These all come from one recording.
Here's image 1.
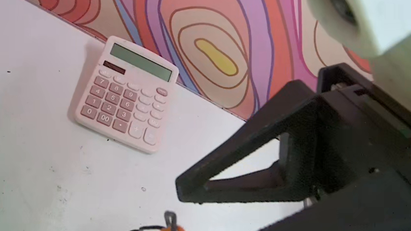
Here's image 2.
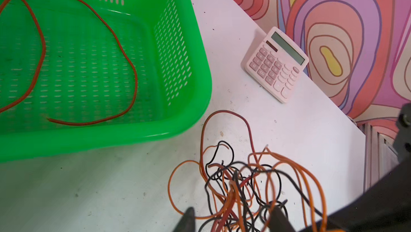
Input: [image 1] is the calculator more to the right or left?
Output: left
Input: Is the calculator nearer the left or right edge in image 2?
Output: right
